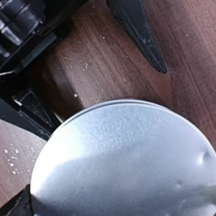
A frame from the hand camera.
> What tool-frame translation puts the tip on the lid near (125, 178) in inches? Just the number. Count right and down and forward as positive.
(-0.1, -0.7, -0.1)
